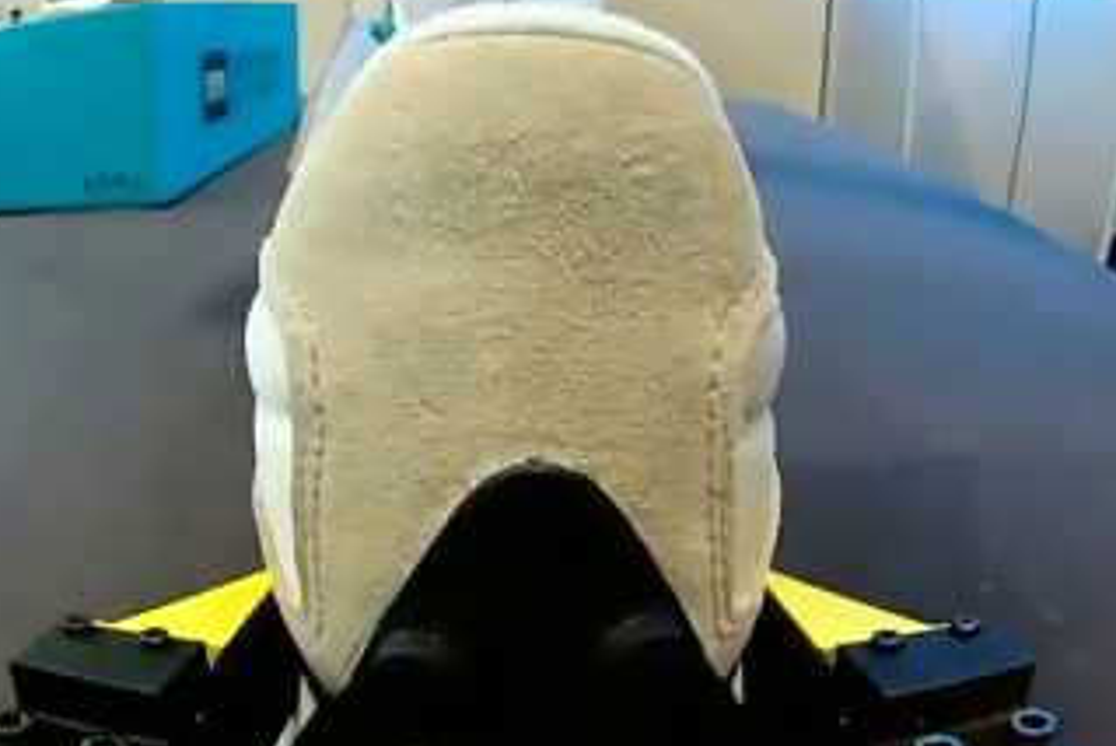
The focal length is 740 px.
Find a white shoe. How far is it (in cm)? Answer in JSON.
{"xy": [512, 264], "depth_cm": 7.9}
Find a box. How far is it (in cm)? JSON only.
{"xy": [117, 106], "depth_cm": 43.1}
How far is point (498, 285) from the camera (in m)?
0.079
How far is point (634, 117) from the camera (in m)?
0.077
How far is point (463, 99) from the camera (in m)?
0.076
